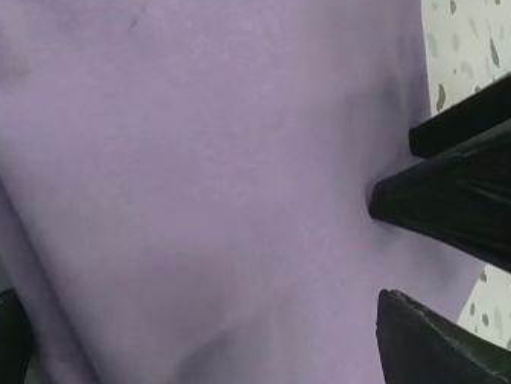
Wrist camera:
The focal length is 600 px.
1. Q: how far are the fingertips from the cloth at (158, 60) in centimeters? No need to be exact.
6
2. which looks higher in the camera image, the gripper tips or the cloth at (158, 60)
the cloth at (158, 60)
